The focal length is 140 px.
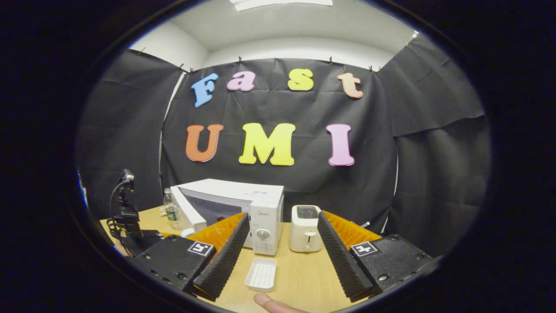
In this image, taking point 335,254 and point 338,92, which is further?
point 338,92

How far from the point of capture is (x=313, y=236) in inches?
15.82

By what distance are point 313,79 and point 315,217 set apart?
1.05 m

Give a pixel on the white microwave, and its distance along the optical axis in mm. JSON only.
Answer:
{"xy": [260, 204], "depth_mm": 377}

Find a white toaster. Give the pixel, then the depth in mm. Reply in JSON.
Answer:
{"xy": [306, 221], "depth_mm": 423}

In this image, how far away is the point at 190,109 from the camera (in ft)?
3.00

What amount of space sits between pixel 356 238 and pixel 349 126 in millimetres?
908

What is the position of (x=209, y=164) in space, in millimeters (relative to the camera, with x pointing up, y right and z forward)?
(-38, -489, 883)

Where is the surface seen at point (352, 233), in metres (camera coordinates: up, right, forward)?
(-0.070, 0.061, 0.091)

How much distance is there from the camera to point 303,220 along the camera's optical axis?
43.6 cm

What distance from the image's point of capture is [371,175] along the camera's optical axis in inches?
30.71

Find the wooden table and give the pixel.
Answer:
[299,278]

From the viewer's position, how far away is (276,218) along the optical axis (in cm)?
37.2

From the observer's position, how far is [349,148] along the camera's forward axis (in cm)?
81.5

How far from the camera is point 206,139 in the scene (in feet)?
2.94

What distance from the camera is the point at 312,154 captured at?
2.768 ft

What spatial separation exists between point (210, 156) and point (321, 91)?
956 millimetres

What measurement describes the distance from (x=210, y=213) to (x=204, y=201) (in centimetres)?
7.9

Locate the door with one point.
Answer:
[187,209]

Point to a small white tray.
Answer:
[261,274]

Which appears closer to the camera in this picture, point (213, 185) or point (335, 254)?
point (335, 254)

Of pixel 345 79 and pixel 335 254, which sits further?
pixel 345 79
